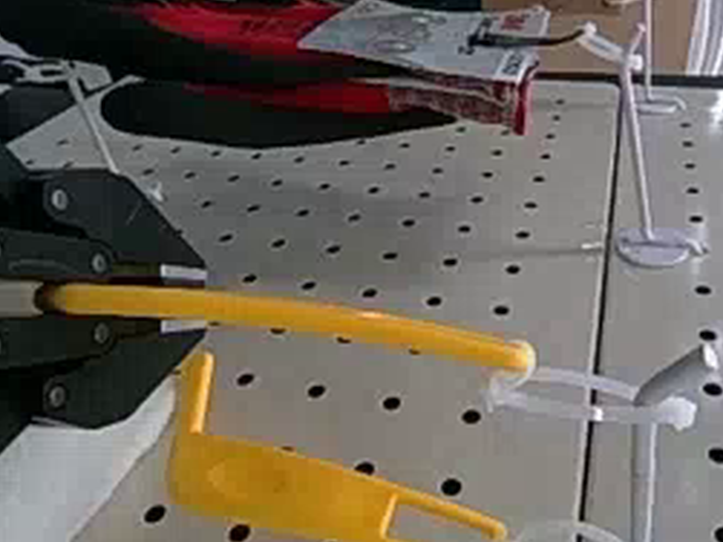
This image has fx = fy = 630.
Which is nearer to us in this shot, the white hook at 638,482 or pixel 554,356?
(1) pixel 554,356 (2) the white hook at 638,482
(2) the white hook at 638,482
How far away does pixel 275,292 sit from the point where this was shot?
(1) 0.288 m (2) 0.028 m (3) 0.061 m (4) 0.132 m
(1) 0.288 m
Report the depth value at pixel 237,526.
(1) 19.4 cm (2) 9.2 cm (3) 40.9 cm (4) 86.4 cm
(1) 19.4 cm
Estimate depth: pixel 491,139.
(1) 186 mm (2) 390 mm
(2) 390 mm
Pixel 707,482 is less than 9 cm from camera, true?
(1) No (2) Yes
(1) No
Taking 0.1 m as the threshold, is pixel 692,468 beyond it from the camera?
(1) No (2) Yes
(2) Yes
